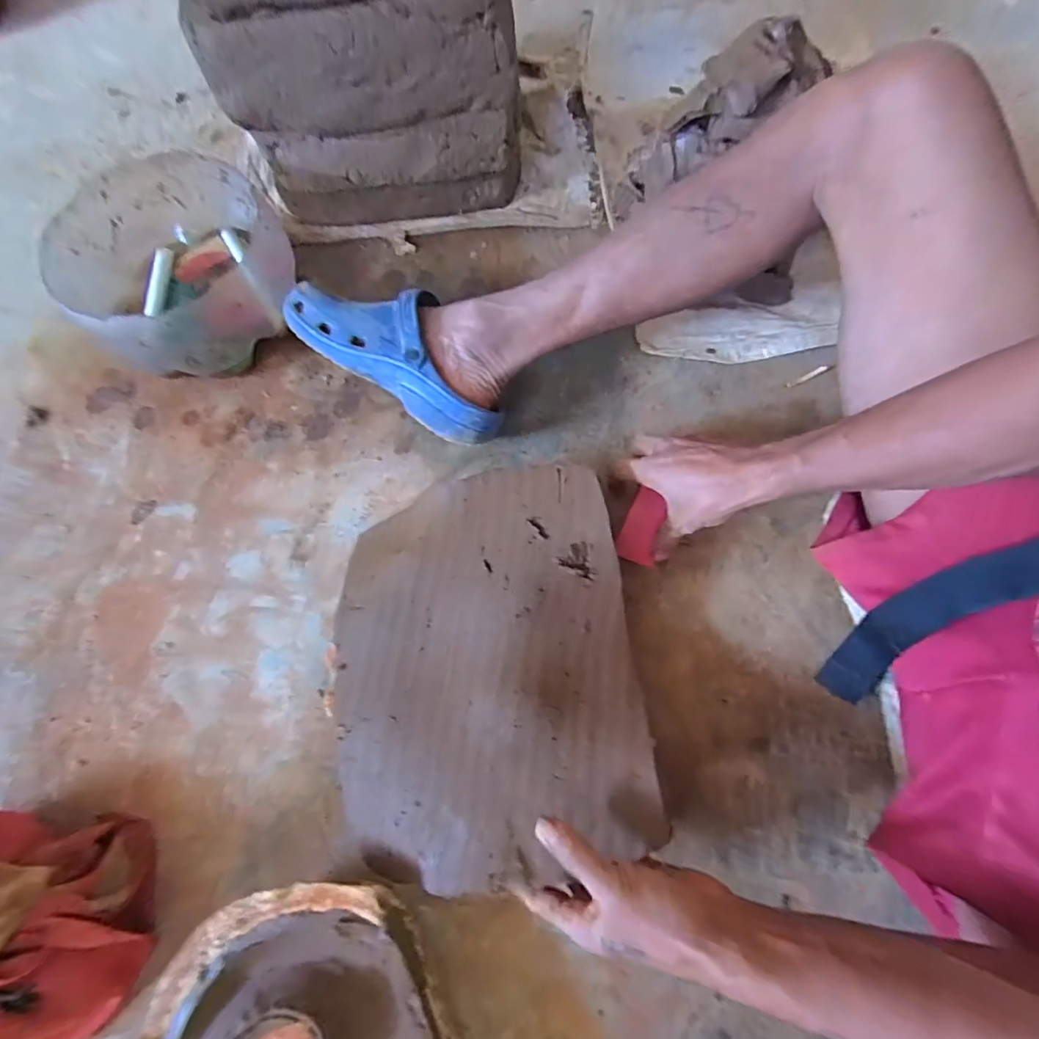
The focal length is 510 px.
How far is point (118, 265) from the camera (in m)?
0.54
